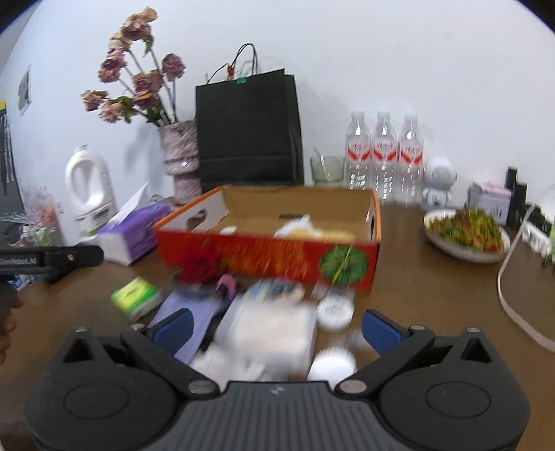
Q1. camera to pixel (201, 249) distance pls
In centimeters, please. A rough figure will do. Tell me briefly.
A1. 34 cm.

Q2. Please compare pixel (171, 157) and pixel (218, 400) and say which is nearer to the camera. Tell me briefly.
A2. Pixel (218, 400) is nearer the lens.

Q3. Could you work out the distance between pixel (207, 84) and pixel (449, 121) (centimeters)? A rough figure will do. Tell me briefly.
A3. Looks like 61 cm.

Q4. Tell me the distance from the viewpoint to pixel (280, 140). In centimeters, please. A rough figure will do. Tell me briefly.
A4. Around 54 cm.

